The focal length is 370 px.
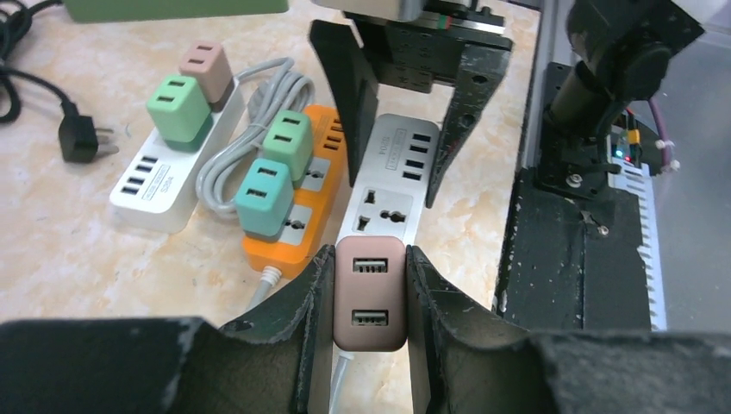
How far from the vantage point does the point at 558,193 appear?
352mm

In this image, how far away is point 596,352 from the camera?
32 mm

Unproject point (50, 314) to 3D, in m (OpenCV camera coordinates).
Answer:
(-0.226, 0.076, 0.259)

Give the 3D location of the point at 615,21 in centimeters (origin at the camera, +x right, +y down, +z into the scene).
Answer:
(18.7, -14.2, 28.2)

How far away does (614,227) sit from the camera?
1.093 ft

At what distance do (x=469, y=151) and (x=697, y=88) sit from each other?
340 mm

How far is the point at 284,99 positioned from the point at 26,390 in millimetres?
333

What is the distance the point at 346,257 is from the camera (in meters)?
0.131

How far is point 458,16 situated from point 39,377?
19.3 centimetres

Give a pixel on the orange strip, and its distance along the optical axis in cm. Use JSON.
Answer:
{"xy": [332, 159], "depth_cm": 31.4}

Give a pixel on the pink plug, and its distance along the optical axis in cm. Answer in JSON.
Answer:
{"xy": [371, 294], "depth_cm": 12.8}

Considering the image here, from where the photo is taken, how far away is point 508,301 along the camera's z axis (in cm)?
29.2

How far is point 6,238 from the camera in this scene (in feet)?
0.929

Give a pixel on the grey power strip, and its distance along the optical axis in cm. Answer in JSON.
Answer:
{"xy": [384, 211], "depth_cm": 24.9}

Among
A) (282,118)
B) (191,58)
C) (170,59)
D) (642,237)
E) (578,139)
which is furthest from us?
(170,59)

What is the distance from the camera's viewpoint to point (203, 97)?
29.7 centimetres

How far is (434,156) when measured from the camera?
0.238m

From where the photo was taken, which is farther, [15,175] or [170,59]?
[170,59]

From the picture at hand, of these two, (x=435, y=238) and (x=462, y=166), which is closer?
(x=435, y=238)

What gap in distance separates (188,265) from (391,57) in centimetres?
21.3
